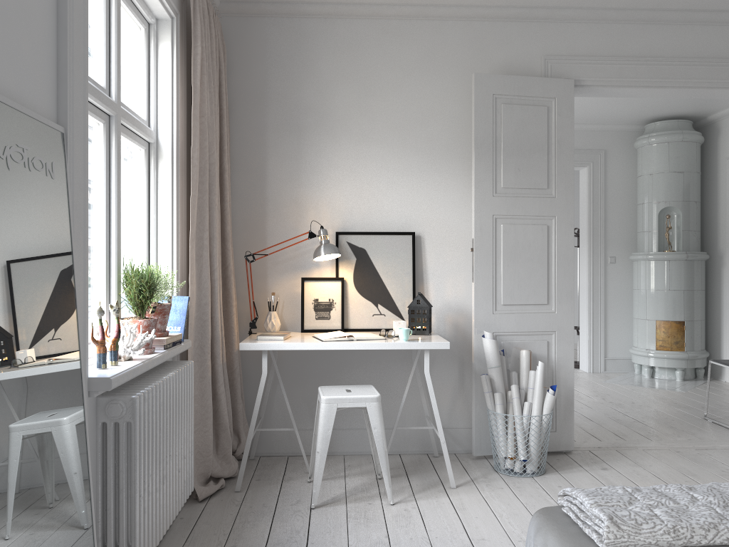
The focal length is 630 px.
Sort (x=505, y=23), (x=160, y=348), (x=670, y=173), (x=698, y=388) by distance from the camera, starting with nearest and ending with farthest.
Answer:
(x=160, y=348)
(x=505, y=23)
(x=698, y=388)
(x=670, y=173)

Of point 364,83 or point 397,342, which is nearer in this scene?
point 397,342

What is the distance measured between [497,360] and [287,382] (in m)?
1.29

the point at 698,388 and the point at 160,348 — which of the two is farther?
the point at 698,388

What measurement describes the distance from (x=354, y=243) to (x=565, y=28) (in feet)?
6.31

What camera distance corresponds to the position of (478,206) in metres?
3.83

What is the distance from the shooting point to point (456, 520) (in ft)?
9.54

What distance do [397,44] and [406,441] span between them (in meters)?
2.49

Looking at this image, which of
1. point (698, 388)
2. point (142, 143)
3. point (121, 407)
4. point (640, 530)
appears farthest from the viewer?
point (698, 388)

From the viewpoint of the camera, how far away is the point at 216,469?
130 inches

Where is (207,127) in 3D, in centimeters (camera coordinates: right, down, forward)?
(-79, -72, 319)

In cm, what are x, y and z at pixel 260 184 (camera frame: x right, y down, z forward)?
(-65, -54, 393)

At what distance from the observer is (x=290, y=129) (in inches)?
155

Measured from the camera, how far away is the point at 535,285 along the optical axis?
391 cm

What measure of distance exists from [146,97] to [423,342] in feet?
5.93

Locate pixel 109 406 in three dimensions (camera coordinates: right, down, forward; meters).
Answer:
(-0.83, 0.44, 2.05)

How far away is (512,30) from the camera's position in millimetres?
4001

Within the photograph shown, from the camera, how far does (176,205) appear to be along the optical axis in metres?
3.03

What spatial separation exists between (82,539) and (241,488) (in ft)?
5.60

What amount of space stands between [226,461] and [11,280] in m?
2.19

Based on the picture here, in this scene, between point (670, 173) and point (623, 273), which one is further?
point (623, 273)

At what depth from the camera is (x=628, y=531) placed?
1.37 meters

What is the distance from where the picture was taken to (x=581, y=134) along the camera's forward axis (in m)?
7.10
